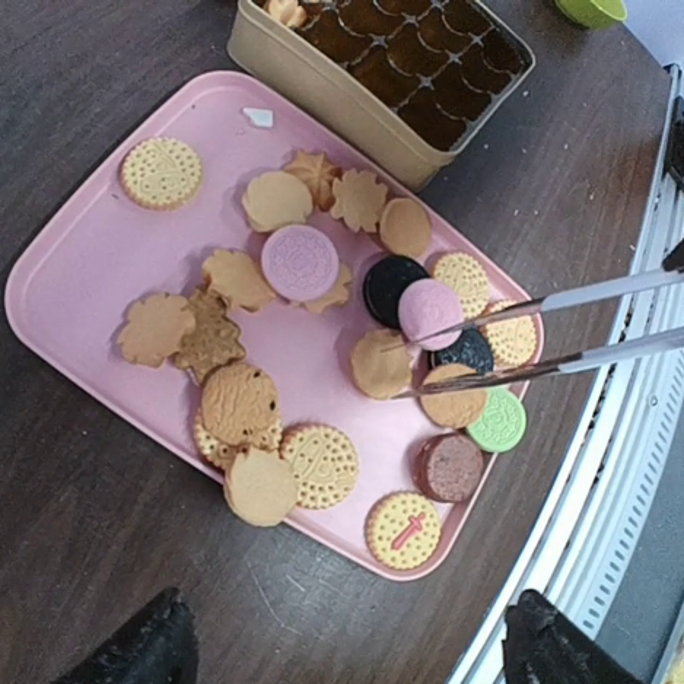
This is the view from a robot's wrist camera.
Q1. With the gripper at the image centre, which of its sides is less likely to bump the pink tray at (104, 254), right or left?
A1. right

Q2. Which half of the picture would contain the part of the pink tray at (104, 254), right or left, after a flip that keeps the left and right edges where they are?
A2. left

